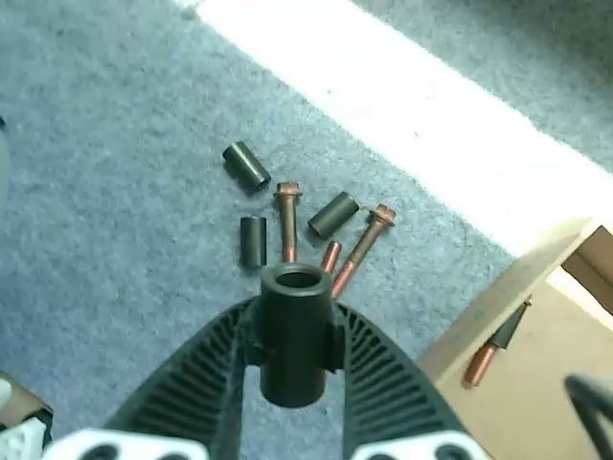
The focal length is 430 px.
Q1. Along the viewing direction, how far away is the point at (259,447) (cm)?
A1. about 29.2 centimeters

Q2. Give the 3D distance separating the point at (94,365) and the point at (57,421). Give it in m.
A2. about 0.043 meters

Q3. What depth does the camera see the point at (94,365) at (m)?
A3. about 0.292 meters

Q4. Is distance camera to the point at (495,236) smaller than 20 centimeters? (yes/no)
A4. no

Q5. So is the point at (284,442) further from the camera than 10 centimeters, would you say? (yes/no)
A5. yes

